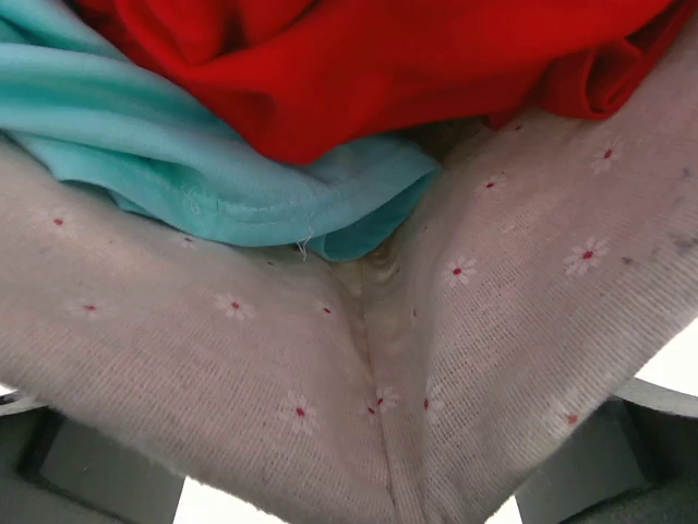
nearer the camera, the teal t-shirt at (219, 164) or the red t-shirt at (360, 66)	the red t-shirt
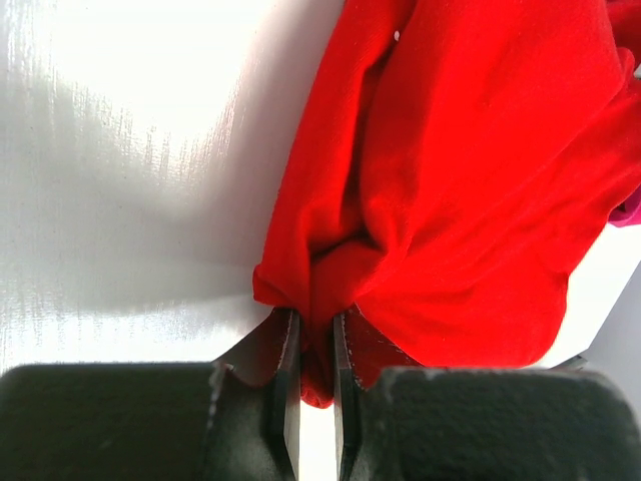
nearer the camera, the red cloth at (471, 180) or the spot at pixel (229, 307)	the spot at pixel (229, 307)
